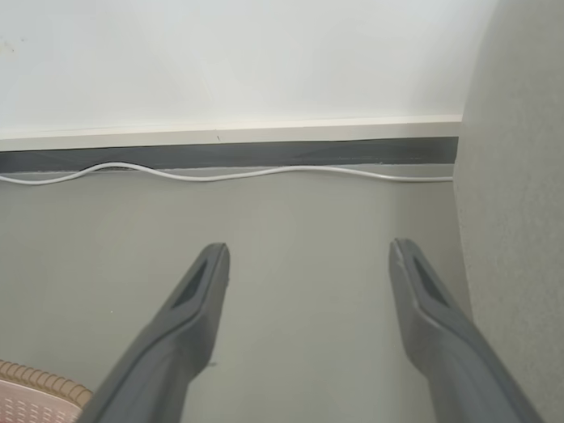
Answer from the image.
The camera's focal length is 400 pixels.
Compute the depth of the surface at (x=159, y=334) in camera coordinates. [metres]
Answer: Looks like 0.079 m.
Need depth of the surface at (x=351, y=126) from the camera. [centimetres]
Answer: Its depth is about 54.5 cm.
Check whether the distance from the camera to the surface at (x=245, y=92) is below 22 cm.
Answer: No
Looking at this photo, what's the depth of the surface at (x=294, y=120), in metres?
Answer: Approximately 0.565 m.
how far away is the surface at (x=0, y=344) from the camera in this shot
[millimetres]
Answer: It's 482 mm away.
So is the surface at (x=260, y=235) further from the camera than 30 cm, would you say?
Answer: Yes
